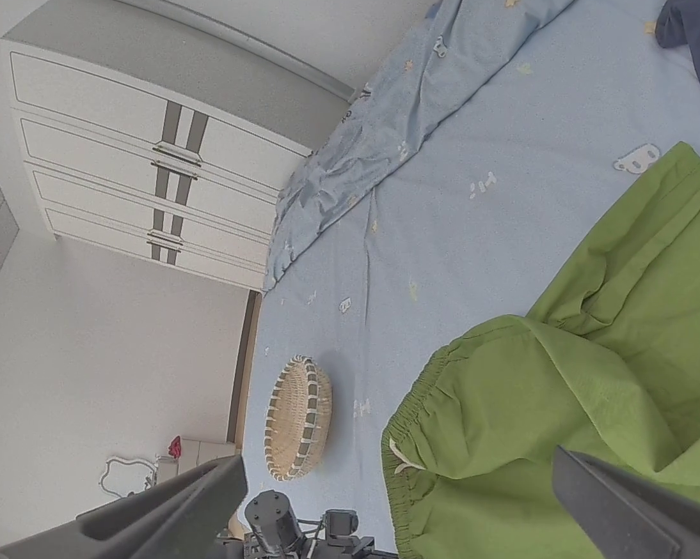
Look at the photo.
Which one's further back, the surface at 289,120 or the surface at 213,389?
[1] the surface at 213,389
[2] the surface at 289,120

1

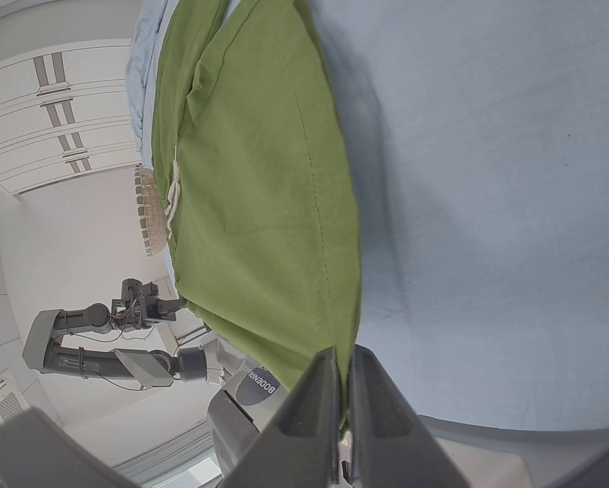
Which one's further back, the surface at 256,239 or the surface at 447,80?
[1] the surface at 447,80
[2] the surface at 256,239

2

